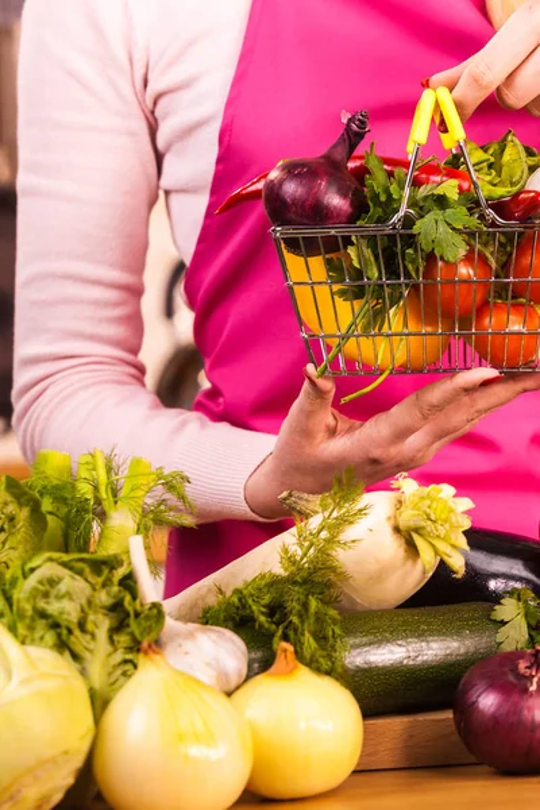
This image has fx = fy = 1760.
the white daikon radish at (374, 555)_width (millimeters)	67
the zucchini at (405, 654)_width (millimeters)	58
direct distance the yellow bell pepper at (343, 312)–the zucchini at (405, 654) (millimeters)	202
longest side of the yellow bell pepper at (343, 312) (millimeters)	100
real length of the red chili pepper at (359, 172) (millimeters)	145
